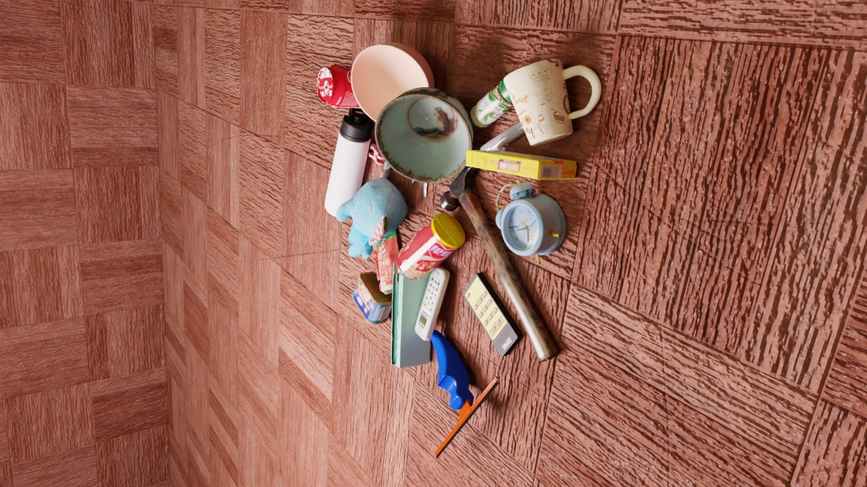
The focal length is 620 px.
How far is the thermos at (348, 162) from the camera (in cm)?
129.1
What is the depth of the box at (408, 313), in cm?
117.9
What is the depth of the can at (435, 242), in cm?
107.6
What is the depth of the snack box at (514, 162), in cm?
88.4
